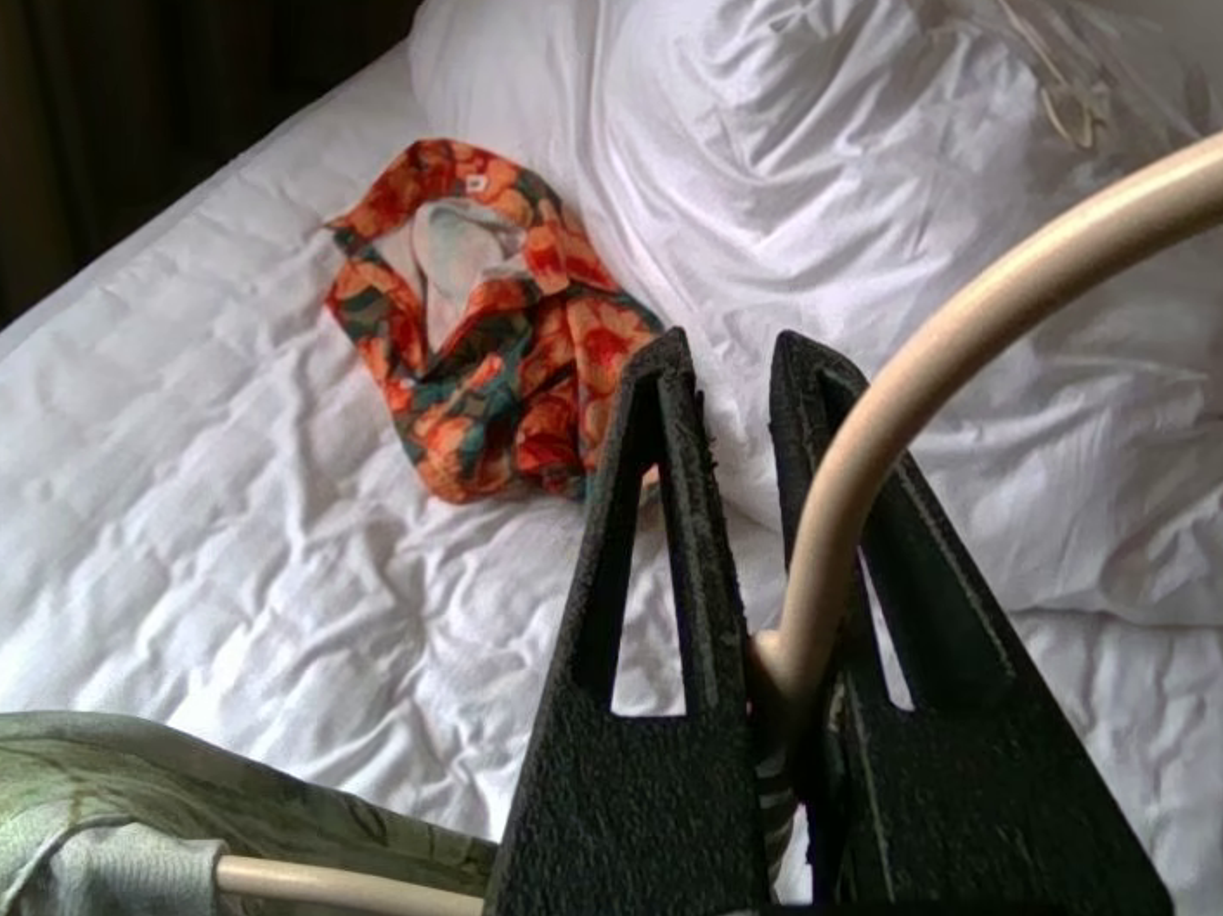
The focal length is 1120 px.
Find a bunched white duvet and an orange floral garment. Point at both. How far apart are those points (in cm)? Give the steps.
Bunched white duvet: pixel (1085, 419), depth ~ 87.4 cm
Orange floral garment: pixel (485, 338), depth ~ 91.1 cm
Offset in the image plane ~ 47.8 cm
Depth offset = 91.1 - 87.4 = 3.7 cm
Total distance = sqrt(offset in the image plane**2 + depth offset**2) = sqrt(47.8**2 + 3.7**2) = 47.9 cm
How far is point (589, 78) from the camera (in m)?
1.054
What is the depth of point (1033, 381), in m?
0.870
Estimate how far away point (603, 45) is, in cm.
104.1
